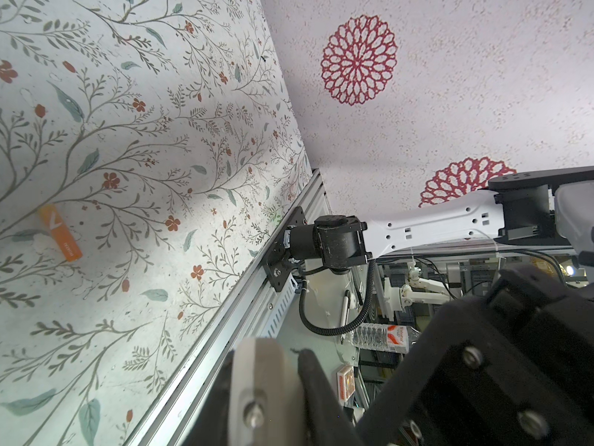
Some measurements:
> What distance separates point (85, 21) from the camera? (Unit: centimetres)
About 21.1 centimeters
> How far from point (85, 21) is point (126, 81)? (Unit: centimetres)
About 5.3 centimeters
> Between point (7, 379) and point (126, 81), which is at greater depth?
Point (126, 81)
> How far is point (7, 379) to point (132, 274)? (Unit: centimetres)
About 9.9 centimeters
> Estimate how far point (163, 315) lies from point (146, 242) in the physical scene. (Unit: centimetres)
About 7.2 centimeters
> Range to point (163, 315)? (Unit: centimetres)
About 24.4 centimeters
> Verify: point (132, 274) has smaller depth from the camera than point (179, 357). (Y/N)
Y
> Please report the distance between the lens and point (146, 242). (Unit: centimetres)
About 23.8 centimeters
